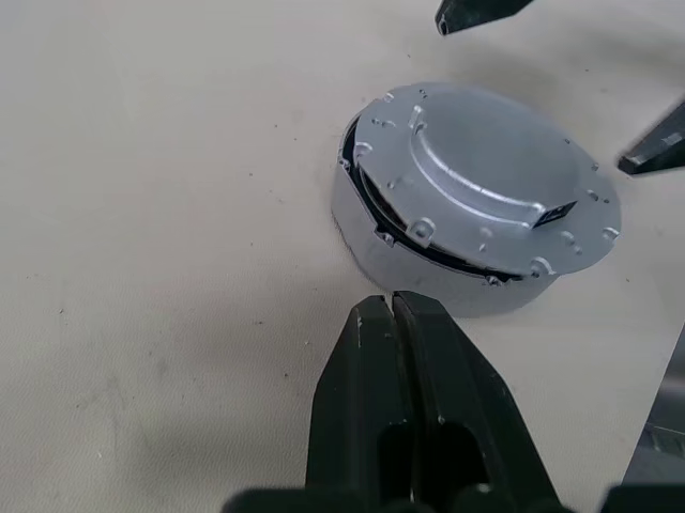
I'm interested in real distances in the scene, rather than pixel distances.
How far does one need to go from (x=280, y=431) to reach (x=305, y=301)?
0.040 meters

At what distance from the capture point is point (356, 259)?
14.5cm

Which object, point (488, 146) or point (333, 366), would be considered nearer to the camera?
point (333, 366)

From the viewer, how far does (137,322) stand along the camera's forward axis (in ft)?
0.411

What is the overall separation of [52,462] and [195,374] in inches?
1.48

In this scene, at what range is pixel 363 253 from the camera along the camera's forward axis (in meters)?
0.134

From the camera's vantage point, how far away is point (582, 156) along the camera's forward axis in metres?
0.145

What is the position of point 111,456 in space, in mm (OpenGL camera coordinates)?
(-58, -50, -104)

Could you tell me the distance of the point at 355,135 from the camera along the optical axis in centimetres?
13.4

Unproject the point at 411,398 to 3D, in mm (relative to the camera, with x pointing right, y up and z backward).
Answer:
(10, -22, -65)

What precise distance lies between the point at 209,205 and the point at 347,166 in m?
0.056

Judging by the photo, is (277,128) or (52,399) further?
(277,128)

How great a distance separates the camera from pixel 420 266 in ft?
0.400

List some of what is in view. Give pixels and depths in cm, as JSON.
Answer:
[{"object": "grey lid", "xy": [487, 176], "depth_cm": 12.1}, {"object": "round motor housing", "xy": [369, 230], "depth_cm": 12.7}]

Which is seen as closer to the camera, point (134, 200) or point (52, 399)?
point (52, 399)

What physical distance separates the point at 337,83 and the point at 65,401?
16.9 centimetres

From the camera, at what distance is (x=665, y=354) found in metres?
0.149

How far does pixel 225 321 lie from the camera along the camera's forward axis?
0.131 metres
